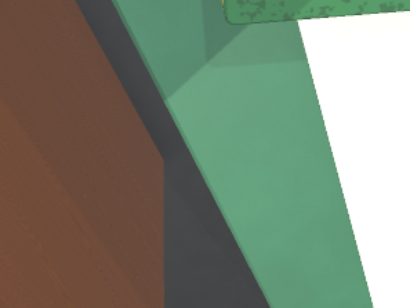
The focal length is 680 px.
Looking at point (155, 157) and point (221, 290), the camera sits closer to point (155, 157).
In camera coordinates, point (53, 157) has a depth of 89.1 cm.
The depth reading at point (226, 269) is 164.6 cm.
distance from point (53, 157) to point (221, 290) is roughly 89.9 cm
